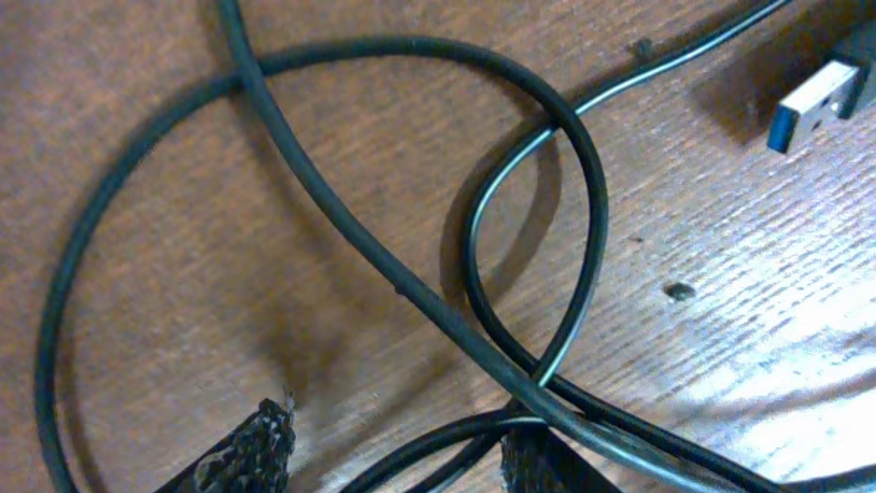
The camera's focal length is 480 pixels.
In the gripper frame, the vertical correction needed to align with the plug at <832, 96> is 0.062 m up.
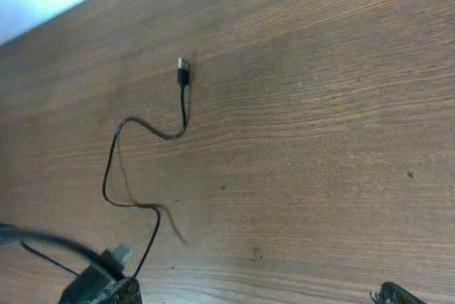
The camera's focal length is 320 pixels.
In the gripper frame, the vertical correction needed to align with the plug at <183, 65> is 0.035 m up.
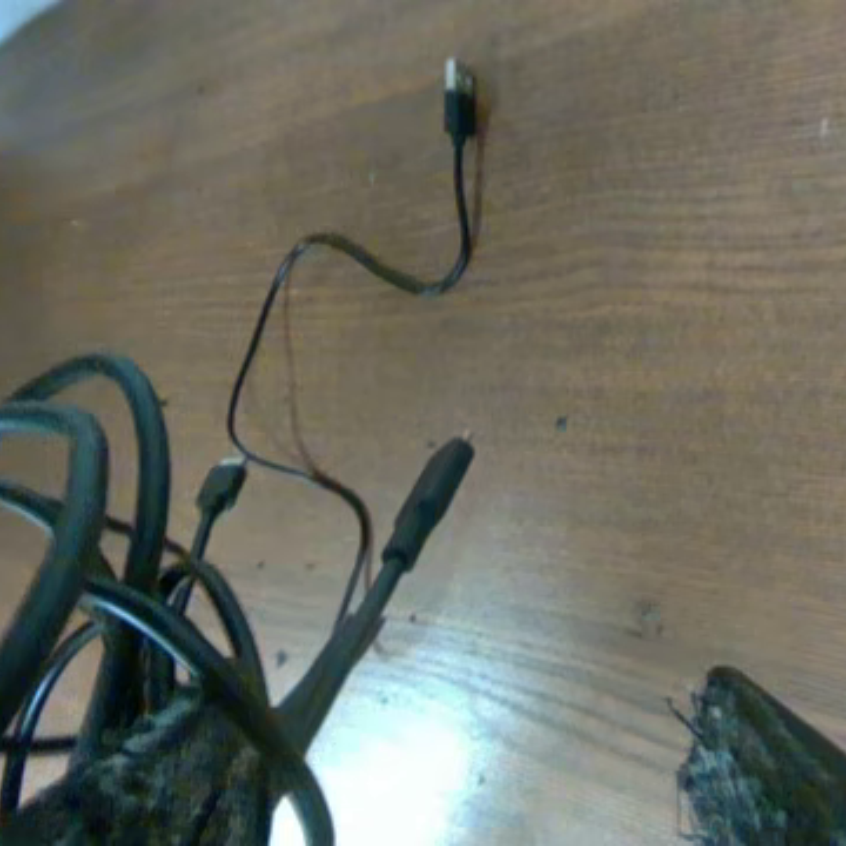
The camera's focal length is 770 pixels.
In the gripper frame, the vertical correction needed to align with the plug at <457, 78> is 0.070 m up.
